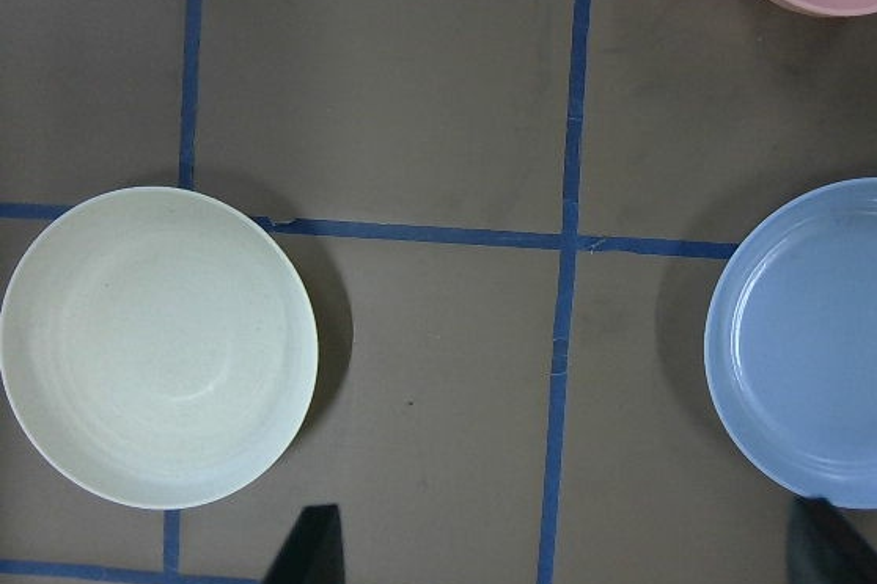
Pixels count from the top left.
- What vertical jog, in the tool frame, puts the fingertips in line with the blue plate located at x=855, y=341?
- down 2.9cm
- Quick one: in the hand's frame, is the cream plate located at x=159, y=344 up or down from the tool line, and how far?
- down 3.4cm
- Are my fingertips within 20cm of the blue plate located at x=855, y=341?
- nope
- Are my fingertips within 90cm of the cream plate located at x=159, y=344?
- yep
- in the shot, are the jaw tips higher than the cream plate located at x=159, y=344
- nope
